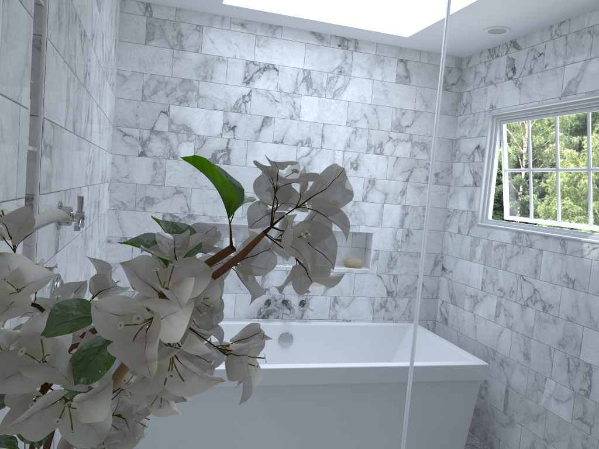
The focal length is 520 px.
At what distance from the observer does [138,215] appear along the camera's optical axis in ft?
17.3

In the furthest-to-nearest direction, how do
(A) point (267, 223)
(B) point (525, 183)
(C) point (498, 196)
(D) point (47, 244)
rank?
(C) point (498, 196)
(B) point (525, 183)
(D) point (47, 244)
(A) point (267, 223)

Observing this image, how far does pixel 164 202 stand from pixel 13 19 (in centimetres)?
209

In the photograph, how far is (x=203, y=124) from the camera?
219 inches

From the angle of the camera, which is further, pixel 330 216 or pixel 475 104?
pixel 475 104

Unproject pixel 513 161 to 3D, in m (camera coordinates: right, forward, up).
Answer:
(2.06, 4.99, 0.61)

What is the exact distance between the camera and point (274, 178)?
40 cm

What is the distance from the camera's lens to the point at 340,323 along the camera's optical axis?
4754mm

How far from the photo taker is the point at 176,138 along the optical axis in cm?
552

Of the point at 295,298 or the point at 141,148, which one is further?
the point at 141,148

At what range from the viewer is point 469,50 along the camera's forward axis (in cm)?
562

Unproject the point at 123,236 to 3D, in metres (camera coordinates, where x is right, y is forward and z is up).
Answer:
(-1.76, 5.18, -0.12)

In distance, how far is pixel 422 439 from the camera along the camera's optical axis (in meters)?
3.64

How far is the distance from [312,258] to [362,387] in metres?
3.68

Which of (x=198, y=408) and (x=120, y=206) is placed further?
(x=120, y=206)

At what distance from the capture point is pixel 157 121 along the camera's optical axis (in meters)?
5.55

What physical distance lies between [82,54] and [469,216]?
3817mm

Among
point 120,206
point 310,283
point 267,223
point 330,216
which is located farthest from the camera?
point 120,206

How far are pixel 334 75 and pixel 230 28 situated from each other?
1277mm

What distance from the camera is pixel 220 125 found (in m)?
5.58

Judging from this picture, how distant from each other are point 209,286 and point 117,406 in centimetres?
23

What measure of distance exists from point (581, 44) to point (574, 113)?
0.69 m

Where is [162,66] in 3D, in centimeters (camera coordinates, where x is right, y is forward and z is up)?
(-150, 567, 173)
